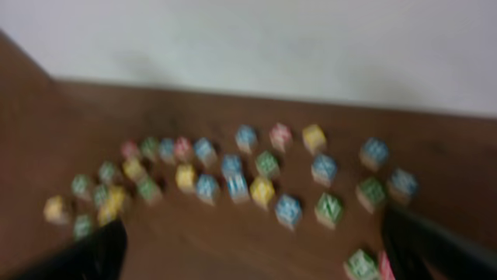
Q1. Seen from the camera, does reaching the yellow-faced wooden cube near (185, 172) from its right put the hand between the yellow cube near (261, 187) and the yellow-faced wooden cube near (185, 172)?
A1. yes

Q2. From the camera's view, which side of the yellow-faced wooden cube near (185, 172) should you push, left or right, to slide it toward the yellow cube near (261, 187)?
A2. left

